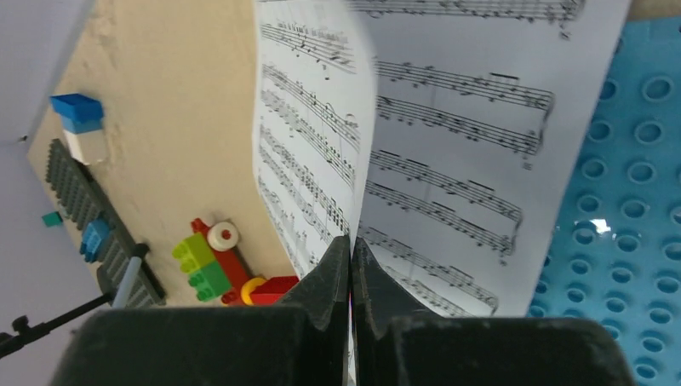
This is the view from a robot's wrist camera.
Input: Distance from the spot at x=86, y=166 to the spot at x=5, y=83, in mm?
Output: Around 146 millimeters, point to point.
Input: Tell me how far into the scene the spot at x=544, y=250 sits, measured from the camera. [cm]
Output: About 16.2 centimeters from the camera.
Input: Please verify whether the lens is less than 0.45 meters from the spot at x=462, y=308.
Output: Yes
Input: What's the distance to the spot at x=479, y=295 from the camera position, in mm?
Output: About 194 millimeters.
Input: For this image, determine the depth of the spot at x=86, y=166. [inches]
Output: The camera is 22.4 inches from the spot at x=86, y=166.
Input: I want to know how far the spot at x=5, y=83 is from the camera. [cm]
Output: Depth: 53.3 centimeters.
